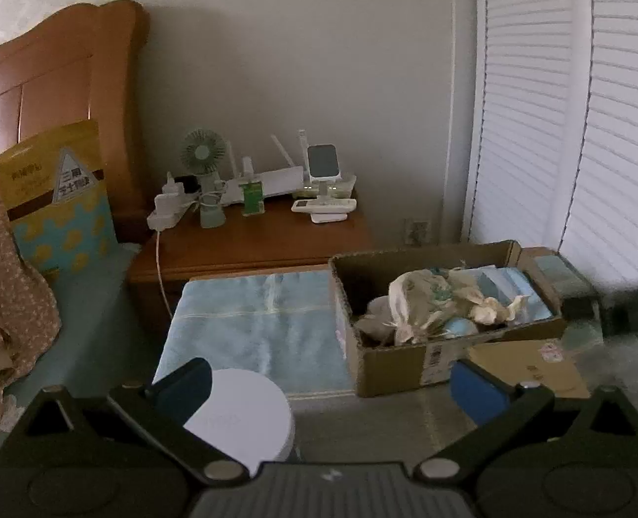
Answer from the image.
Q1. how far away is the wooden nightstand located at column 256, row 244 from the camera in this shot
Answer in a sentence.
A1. The distance from the camera to the wooden nightstand located at column 256, row 244 is 696 mm.

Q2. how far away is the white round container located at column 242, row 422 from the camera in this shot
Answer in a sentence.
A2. The distance from the camera to the white round container located at column 242, row 422 is 224 mm.

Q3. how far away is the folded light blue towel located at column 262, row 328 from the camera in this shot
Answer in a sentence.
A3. The distance from the camera to the folded light blue towel located at column 262, row 328 is 405 mm.

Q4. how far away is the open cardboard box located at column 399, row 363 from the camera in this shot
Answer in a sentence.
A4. The distance from the camera to the open cardboard box located at column 399, row 363 is 289 mm.

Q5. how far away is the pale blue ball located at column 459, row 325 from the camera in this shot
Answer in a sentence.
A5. The distance from the camera to the pale blue ball located at column 459, row 325 is 314 mm.

